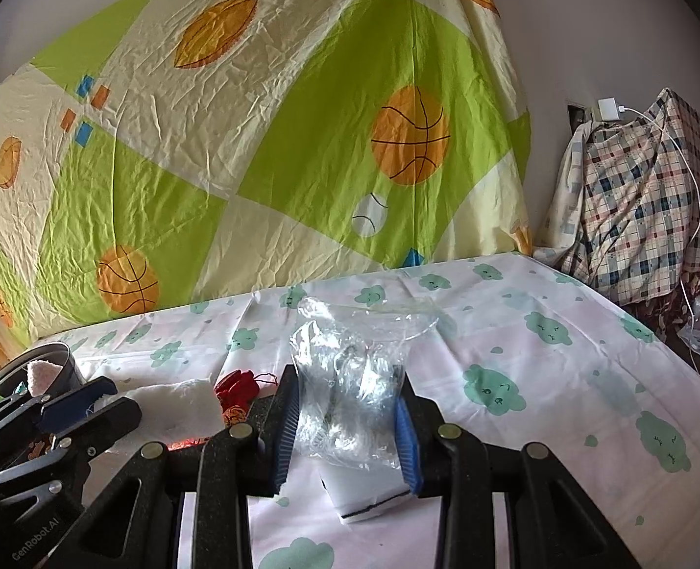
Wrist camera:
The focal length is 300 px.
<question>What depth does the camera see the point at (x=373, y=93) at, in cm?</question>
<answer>39.7 cm</answer>
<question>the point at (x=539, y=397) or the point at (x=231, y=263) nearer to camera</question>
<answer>the point at (x=539, y=397)</answer>
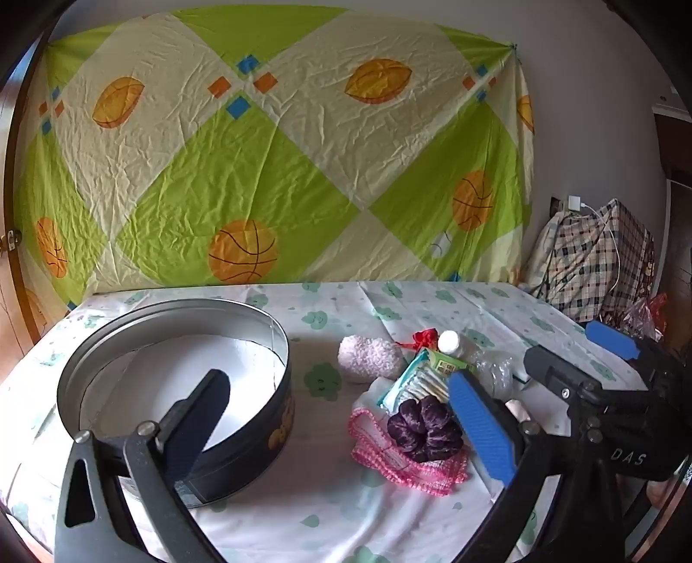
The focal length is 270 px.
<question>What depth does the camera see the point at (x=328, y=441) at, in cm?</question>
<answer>22.1 cm</answer>
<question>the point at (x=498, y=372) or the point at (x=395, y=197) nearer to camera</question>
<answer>the point at (x=498, y=372)</answer>
